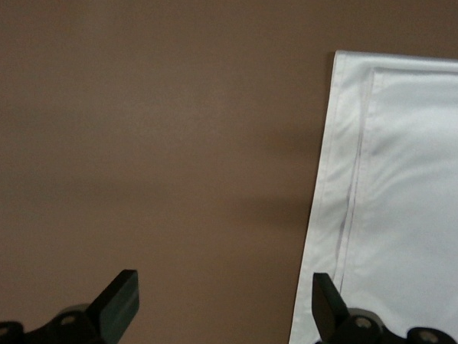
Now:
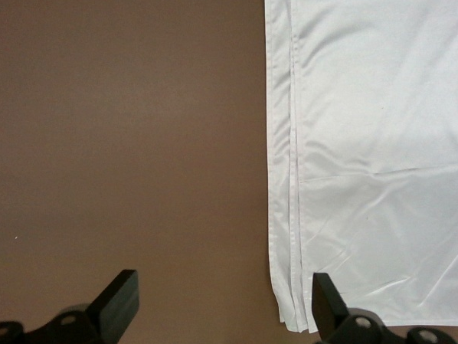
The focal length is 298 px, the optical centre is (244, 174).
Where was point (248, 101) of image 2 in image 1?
[282, 227]
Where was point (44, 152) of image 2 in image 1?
out of view
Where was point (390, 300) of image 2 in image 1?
out of view
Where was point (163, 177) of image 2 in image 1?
[147, 304]
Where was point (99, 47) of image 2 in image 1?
[86, 121]
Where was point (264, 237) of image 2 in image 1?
out of view
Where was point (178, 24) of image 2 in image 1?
[200, 107]
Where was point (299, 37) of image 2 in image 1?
[370, 153]
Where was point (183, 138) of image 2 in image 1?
[182, 259]
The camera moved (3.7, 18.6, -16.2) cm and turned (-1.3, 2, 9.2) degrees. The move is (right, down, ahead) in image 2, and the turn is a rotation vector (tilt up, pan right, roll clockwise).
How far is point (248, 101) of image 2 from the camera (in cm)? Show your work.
Same point in image 1: (282, 227)
Lens distortion: small
Corrected for the turn = (282, 227) rotated by (1.3, -2, -9.2) degrees = (279, 214)
Disparity in y = 214 − 101 = 113 px
Pixels from centre = 214 − 174 = 40 px
Depth = (focal length × move down − pixels from centre × move ahead) / disparity = (298 × 18.6 − 40 × (-16.2)) / 113 = (5542.8 − (-648)) / 113 = 6190.8 / 113 = 54.8 cm
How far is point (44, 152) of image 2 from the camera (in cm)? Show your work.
Same point in image 1: out of view, so can't triangulate
Depth by eye ≈ 56.5 cm
